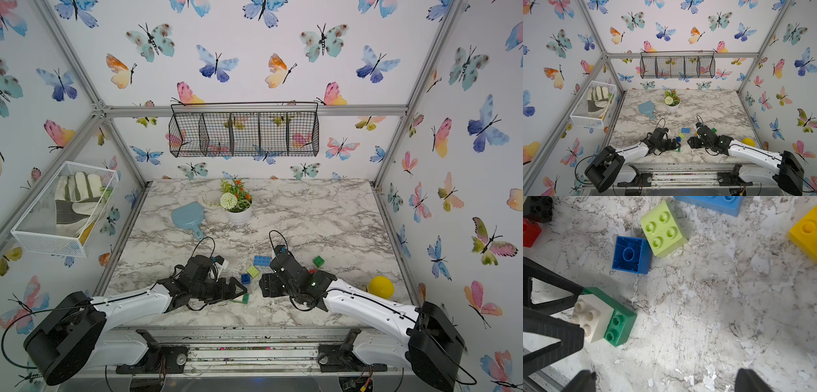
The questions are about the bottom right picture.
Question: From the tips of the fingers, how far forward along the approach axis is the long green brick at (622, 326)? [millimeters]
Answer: 93mm

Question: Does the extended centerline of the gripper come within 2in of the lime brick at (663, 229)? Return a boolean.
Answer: true

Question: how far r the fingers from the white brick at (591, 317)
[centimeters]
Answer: 12cm

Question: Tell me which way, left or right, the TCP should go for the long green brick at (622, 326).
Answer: left

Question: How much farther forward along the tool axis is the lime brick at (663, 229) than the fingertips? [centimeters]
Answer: 13cm

